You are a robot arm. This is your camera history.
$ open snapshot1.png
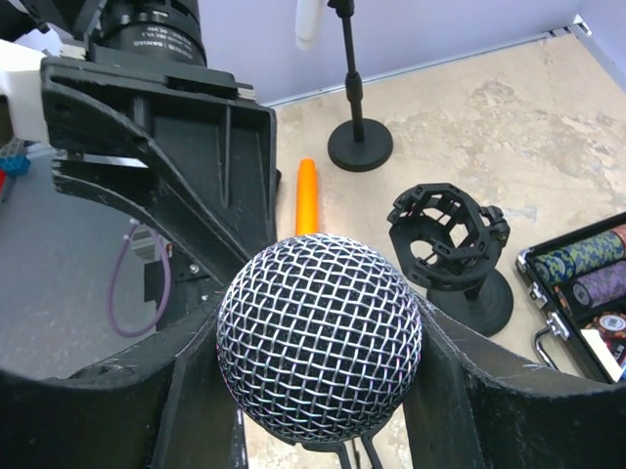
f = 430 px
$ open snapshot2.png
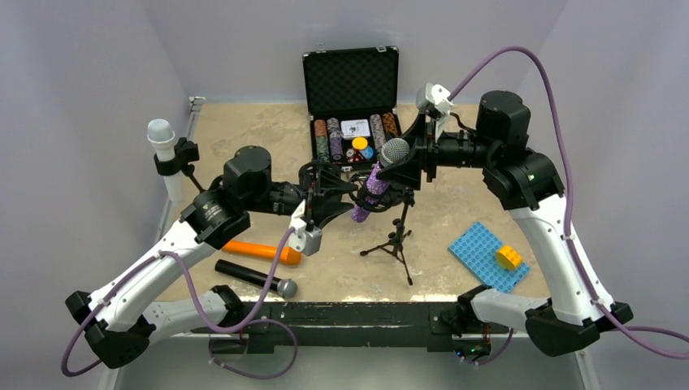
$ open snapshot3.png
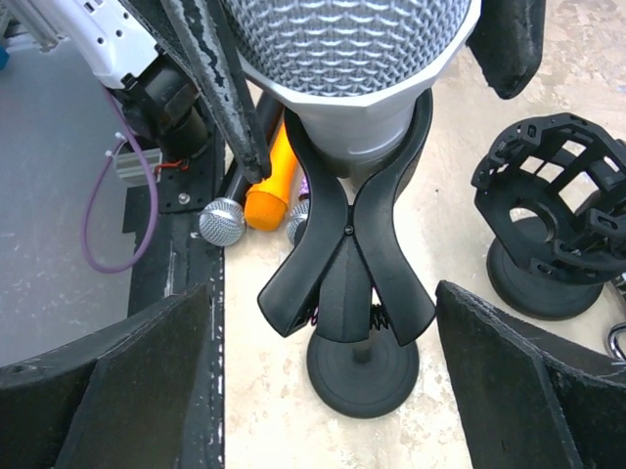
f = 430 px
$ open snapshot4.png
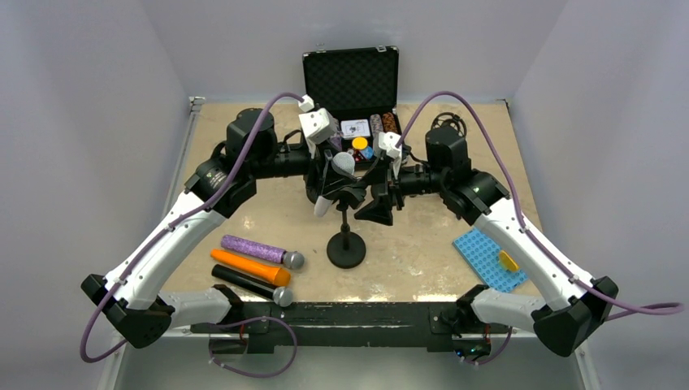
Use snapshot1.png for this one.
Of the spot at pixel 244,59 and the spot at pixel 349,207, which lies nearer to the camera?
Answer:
Of the spot at pixel 244,59 and the spot at pixel 349,207, the shallower in depth is the spot at pixel 349,207.
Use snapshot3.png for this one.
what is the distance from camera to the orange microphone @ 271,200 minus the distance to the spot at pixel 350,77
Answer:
The distance from the camera to the orange microphone @ 271,200 exceeds that to the spot at pixel 350,77 by 15.7in.
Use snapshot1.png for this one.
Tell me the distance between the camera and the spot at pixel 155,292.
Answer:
The estimated depth of the spot at pixel 155,292 from the camera is 25.1in.
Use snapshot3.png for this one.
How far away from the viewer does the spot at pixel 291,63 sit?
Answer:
Relative to the camera, the spot at pixel 291,63 sits at a depth of 2.7in.
